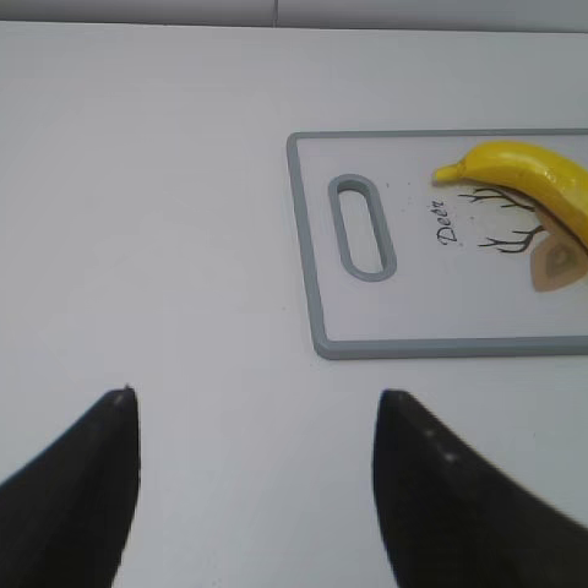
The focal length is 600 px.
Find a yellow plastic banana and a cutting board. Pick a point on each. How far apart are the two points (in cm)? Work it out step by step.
Yellow plastic banana: pixel (533, 170), depth ≈ 45.9 cm
Cutting board: pixel (419, 268), depth ≈ 43.0 cm
Difference in the image plane ≈ 12.0 cm
Depth difference = 45.9 − 43.0 = 2.9 cm
Total distance = √(difference in the image plane² + depth difference²) = √(12.0² + 2.9²) = 12.3 cm
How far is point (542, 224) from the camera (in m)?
0.460
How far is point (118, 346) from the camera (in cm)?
39.1
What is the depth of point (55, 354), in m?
0.386
